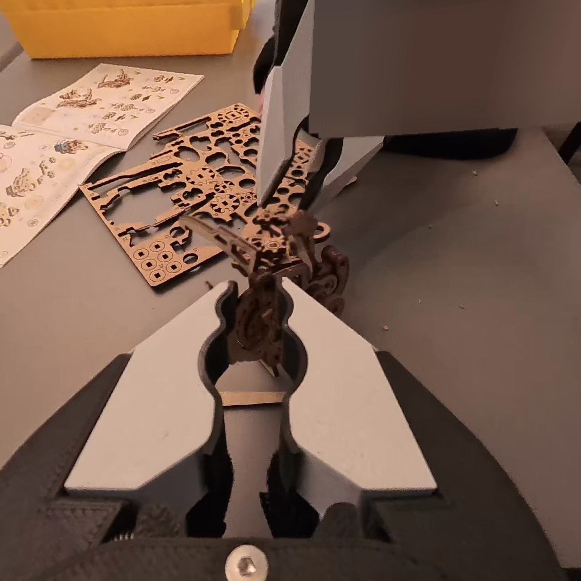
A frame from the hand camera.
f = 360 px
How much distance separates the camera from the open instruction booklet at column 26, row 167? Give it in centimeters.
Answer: The camera is 29.8 cm from the open instruction booklet at column 26, row 167.
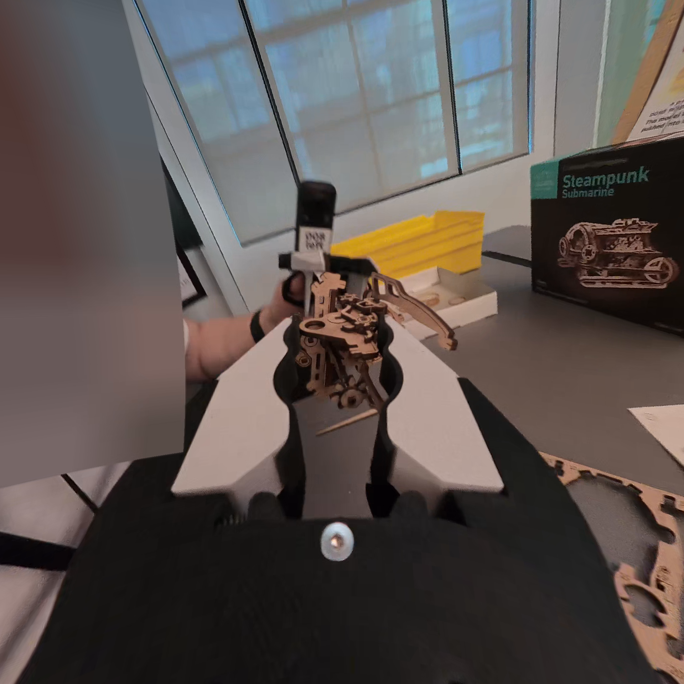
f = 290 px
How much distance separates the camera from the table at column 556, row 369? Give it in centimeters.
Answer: The camera is 28.7 cm from the table at column 556, row 369.
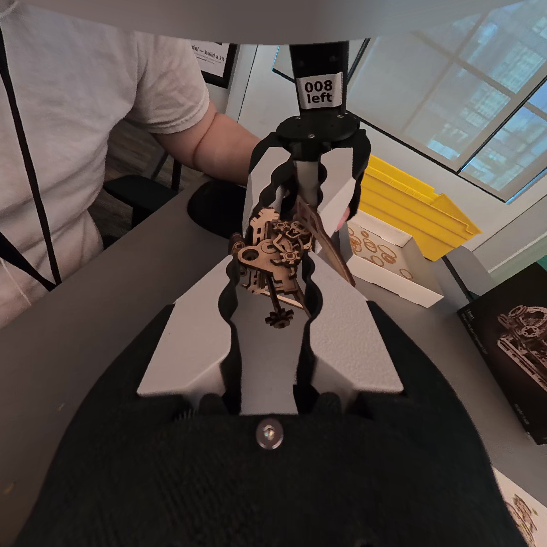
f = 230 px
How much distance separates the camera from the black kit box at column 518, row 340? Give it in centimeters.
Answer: The camera is 31.8 cm from the black kit box at column 518, row 340.
